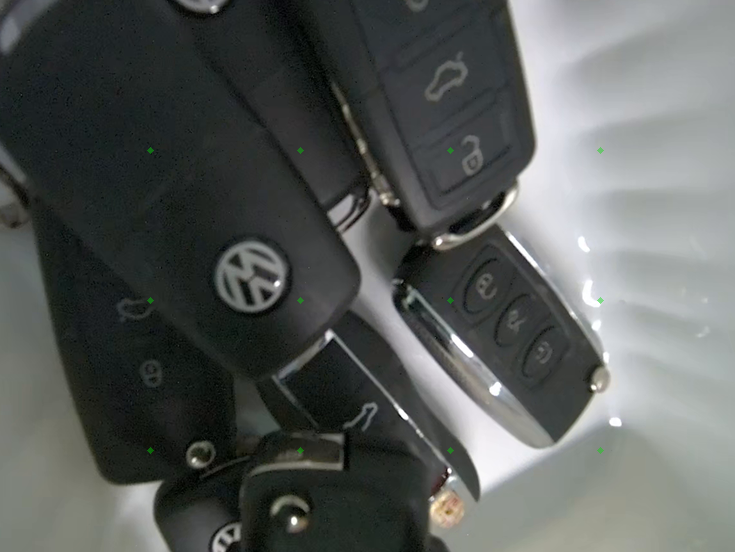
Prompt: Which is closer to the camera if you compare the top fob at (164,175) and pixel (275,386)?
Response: The top fob at (164,175).

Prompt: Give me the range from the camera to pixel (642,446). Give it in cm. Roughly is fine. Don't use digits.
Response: Fourteen centimetres.

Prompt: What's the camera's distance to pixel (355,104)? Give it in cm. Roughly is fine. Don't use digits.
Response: Seven centimetres.

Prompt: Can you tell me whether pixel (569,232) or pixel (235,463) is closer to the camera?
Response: Pixel (235,463).

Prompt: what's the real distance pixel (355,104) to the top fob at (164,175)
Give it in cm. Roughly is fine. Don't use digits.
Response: Three centimetres.

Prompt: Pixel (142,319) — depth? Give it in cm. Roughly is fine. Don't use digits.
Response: Eight centimetres.

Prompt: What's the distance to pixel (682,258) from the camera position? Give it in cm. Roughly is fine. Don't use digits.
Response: Eleven centimetres.

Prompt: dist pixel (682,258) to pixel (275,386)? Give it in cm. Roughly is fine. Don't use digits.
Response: Ten centimetres.

